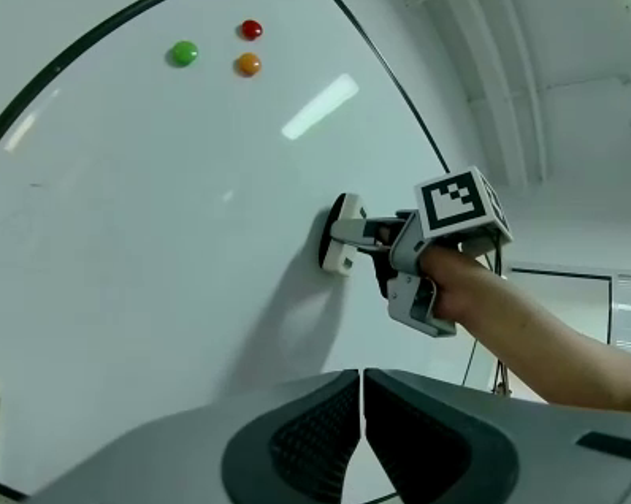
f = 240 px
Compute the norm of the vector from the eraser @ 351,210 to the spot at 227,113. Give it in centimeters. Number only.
19.4
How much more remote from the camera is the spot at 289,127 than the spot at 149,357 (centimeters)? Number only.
8.9
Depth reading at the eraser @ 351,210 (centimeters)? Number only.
31.0
